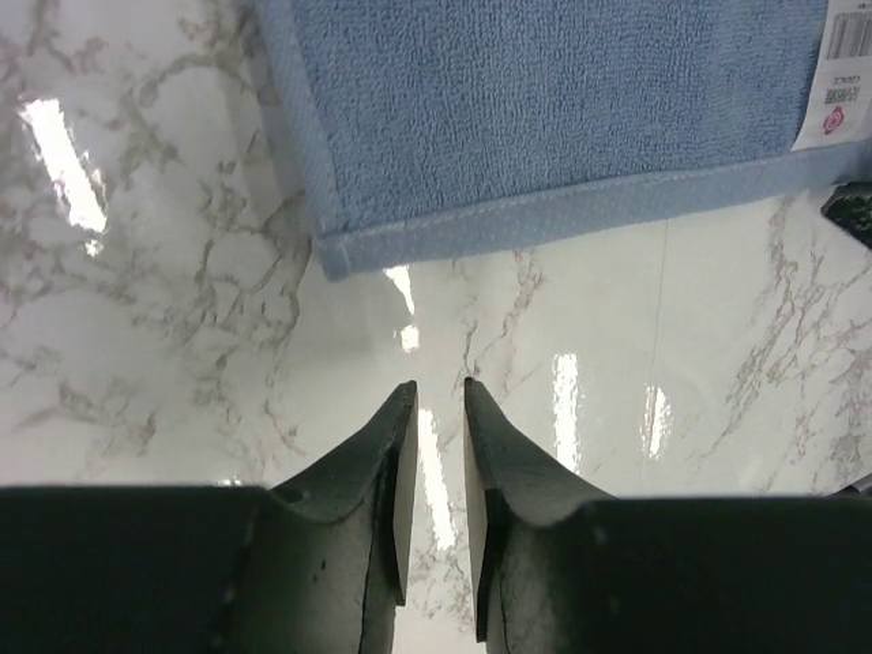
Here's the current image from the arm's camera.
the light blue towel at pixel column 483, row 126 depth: 144 millimetres
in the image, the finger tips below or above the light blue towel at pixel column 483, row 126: below
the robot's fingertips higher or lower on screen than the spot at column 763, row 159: lower
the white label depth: 182 millimetres
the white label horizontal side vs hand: right
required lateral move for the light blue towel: right
